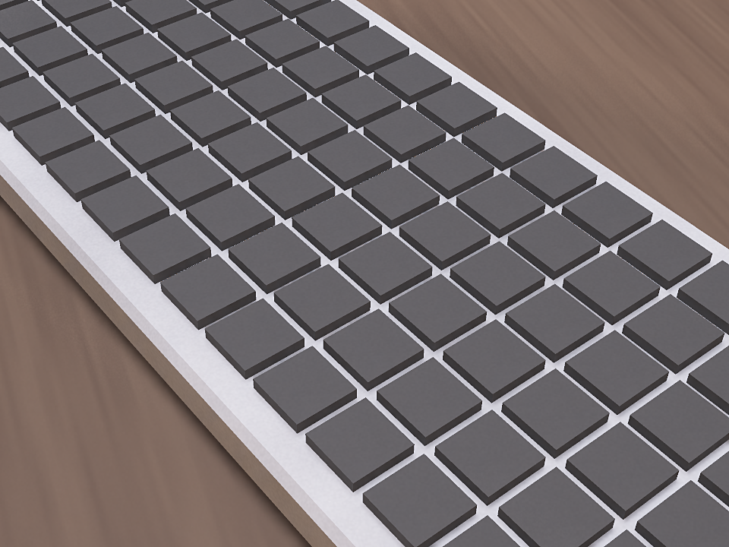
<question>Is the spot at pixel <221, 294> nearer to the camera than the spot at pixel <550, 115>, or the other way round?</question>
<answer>the spot at pixel <221, 294></answer>
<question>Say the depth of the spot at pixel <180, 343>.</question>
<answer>roughly 26.5 cm</answer>
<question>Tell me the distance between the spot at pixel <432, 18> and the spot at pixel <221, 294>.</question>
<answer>roughly 16.1 cm</answer>
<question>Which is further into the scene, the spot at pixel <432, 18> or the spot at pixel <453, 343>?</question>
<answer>the spot at pixel <432, 18></answer>
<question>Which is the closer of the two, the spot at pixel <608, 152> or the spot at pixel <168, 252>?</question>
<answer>the spot at pixel <168, 252></answer>
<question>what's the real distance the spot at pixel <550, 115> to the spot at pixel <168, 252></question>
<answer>roughly 13.3 cm</answer>
